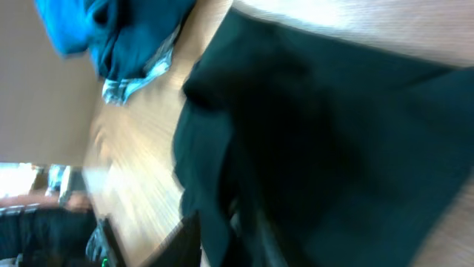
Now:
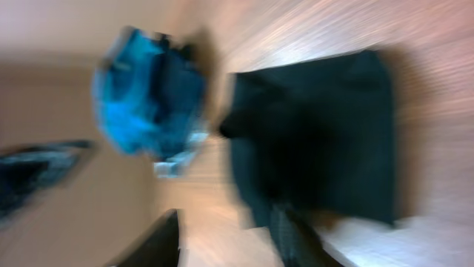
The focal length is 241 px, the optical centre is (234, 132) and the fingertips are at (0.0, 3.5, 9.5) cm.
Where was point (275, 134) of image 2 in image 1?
[267, 125]
